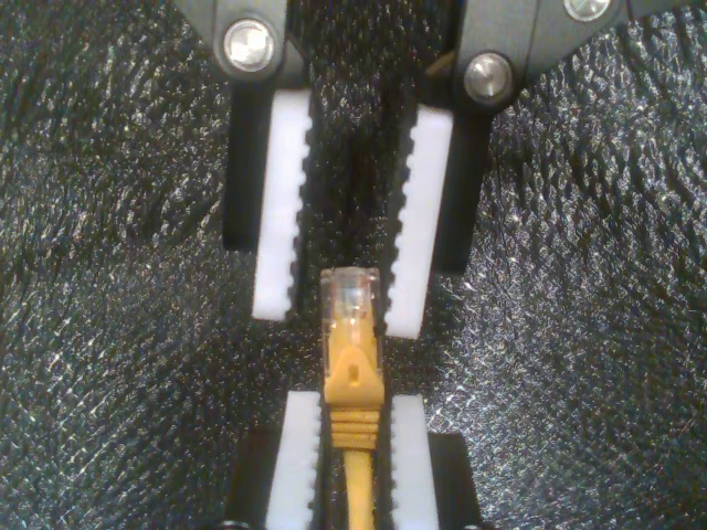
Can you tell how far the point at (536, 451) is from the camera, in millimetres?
Approximately 373 mm

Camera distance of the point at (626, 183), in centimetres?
Approximately 37.9 cm

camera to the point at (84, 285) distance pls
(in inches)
Approximately 15.1 in

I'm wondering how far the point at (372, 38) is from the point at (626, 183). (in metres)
Approximately 0.165 m

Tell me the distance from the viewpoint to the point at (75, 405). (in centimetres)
Approximately 38.1 cm

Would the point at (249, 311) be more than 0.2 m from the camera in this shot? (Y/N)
Y

